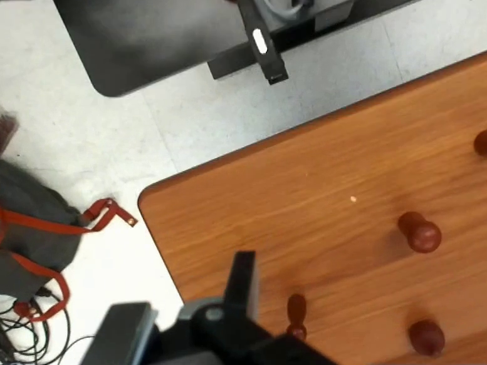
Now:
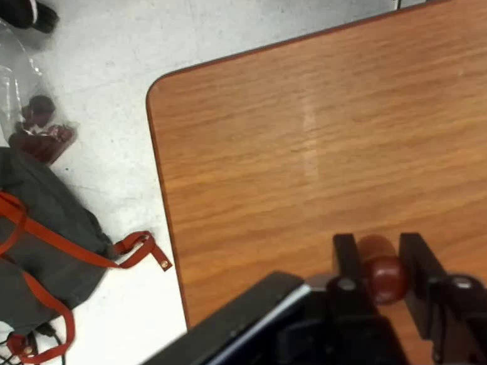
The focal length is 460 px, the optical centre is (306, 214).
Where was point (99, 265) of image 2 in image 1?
[74, 233]
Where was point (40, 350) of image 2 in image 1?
[43, 309]
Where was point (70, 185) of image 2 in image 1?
[26, 168]
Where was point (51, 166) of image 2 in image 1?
[2, 155]
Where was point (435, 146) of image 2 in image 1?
[299, 213]
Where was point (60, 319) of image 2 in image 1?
[53, 281]
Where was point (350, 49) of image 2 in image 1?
[247, 168]
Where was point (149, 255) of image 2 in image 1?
[115, 216]
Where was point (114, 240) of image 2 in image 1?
[81, 210]
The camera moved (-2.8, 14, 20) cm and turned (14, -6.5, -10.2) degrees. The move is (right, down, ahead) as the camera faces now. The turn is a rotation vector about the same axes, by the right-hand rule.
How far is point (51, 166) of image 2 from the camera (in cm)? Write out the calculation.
In image 1: (2, 155)
Lens distortion: small
Without the rotation = (2, 155) rotated by (-14, 6.5, 10.2) degrees = (80, 223)
Shift in y = 223 - 166 = 57 px
Pixels from centre = 223 - 214 = 9 px
Depth = (focal length × move down - pixels from centre × move ahead) / shift = (460 × 14 - 9 × 20) / 57 = (6440 - 180) / 57 = 6260 / 57 = 109.8 cm
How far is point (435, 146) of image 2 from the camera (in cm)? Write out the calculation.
In image 1: (299, 213)
Lens distortion: small
Without the rotation = (299, 213) rotated by (-14, 6.5, 10.2) degrees = (342, 331)
Shift in y = 331 - 146 = 185 px
Pixels from centre = 331 - 214 = 117 px
Depth = (focal length × move down - pixels from centre × move ahead) / shift = (460 × 14 - 117 × 20) / 185 = (6440 - 2340) / 185 = 4100 / 185 = 22.2 cm
